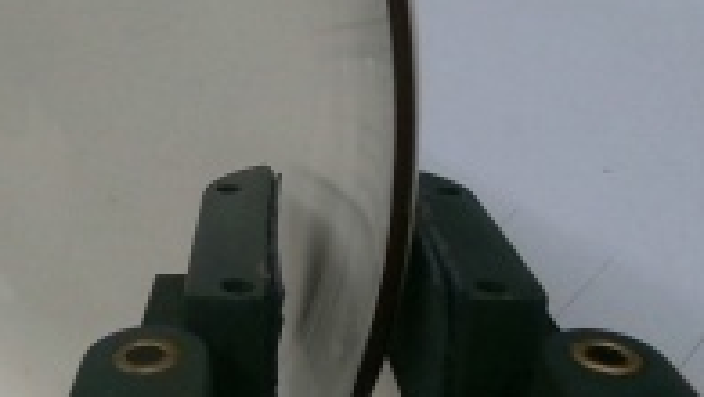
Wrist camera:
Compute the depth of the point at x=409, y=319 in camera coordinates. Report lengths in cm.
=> about 8.9cm
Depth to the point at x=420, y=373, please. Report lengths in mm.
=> about 84mm
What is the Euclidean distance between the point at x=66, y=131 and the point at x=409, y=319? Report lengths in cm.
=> about 10.3cm
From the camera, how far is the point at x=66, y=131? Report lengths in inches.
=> about 6.4in
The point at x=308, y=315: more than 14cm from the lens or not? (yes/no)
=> no
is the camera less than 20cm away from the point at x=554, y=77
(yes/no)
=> no
